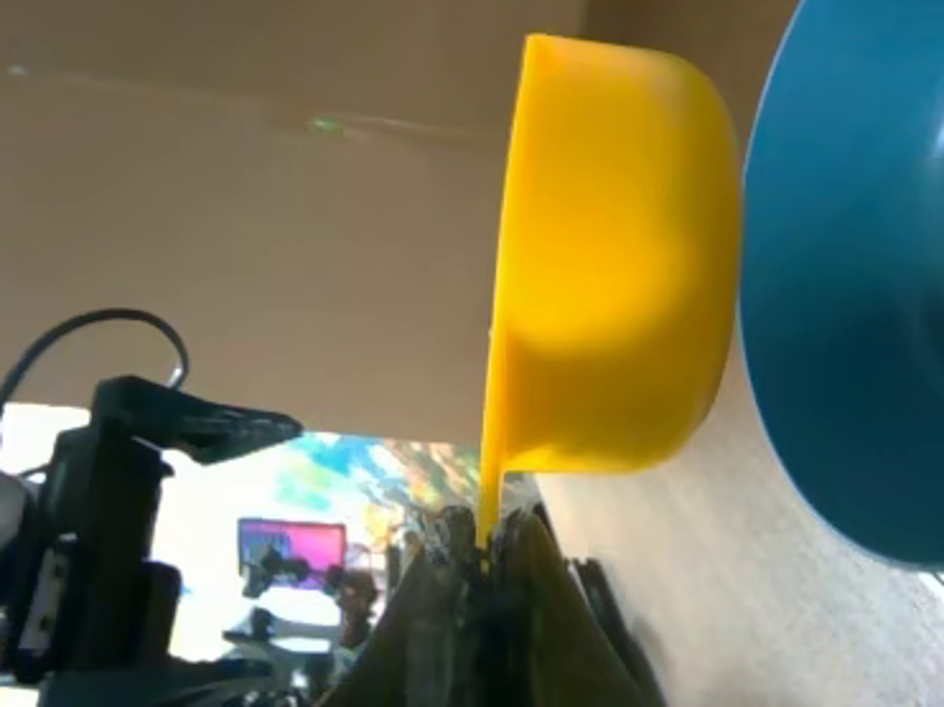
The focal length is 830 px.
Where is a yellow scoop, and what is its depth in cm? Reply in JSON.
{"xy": [617, 265], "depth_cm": 9.6}
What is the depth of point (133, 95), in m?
0.932
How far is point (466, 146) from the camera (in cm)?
98.3
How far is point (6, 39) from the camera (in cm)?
90.6
